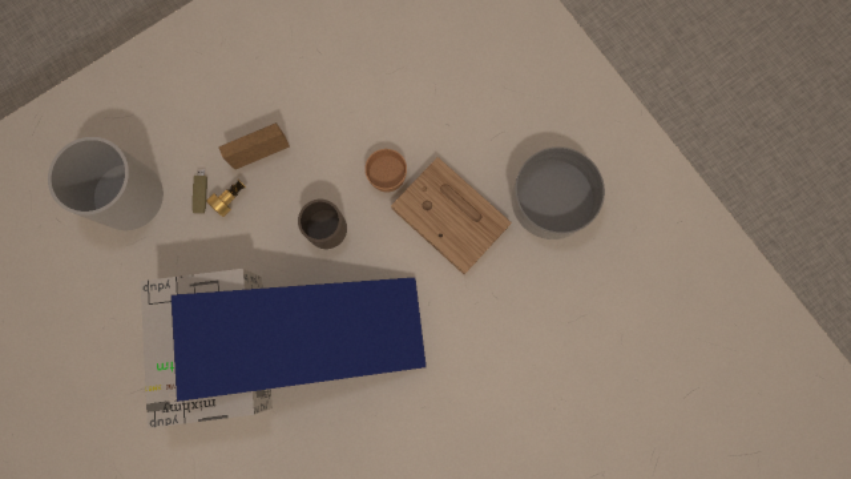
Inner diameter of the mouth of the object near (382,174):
3.8 cm
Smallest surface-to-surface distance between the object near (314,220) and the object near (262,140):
7.2 cm
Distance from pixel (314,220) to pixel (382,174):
8.0 cm
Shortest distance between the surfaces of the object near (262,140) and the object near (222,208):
1.4 cm
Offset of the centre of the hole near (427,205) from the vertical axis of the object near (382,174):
5.3 cm
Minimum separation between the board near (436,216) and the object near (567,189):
0.9 cm
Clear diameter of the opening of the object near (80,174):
6.4 cm
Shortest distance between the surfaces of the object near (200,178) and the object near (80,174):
3.0 cm
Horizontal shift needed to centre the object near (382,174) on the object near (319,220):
8.1 cm
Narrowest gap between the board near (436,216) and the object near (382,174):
0.7 cm
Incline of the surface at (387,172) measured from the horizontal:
0°
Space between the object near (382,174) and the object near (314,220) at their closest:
4.0 cm
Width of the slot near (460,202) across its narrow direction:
1.0 cm
